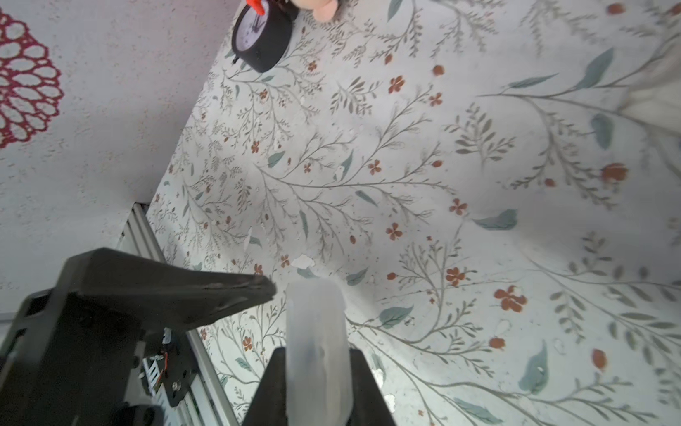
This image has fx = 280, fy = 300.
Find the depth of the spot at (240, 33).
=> 38.9 centimeters.
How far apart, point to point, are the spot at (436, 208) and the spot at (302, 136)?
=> 18.3 centimeters.
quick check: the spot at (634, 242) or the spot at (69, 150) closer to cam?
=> The spot at (634, 242).
